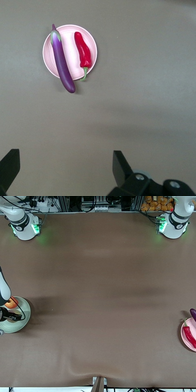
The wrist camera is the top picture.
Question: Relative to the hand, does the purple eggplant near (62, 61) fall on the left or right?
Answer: left

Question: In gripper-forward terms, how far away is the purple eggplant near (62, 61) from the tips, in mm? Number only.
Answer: 400

